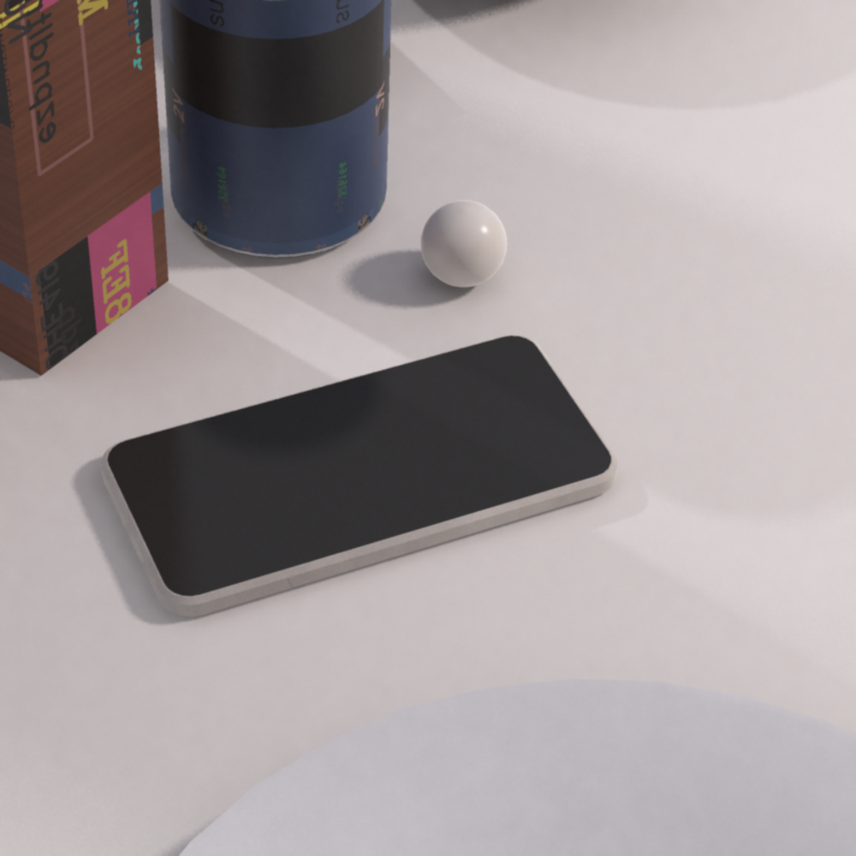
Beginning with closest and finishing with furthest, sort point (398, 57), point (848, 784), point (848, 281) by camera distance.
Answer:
1. point (848, 784)
2. point (848, 281)
3. point (398, 57)

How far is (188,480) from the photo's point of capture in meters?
0.676

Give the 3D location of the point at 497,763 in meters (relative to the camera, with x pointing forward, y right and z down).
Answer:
(0.598, 0.018, 0.088)

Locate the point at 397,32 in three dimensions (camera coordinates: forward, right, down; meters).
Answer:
(0.858, -0.011, -0.149)

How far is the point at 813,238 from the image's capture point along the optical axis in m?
0.779

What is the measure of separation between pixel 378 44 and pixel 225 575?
0.604 feet

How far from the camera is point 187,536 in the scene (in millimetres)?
660

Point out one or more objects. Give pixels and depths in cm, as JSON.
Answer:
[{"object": "ball", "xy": [463, 243], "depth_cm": 73.4}]

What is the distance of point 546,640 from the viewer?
2.123 ft

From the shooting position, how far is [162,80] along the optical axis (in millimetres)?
831

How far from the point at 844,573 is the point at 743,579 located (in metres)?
0.030

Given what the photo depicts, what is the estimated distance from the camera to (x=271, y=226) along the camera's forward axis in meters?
0.747

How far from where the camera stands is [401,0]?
0.873 m

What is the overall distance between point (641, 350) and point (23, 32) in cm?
22.5

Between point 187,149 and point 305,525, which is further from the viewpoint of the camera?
point 187,149

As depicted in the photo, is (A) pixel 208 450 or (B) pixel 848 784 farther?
(A) pixel 208 450

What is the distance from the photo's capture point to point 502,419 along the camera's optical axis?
0.699 m

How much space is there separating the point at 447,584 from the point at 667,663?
0.223ft
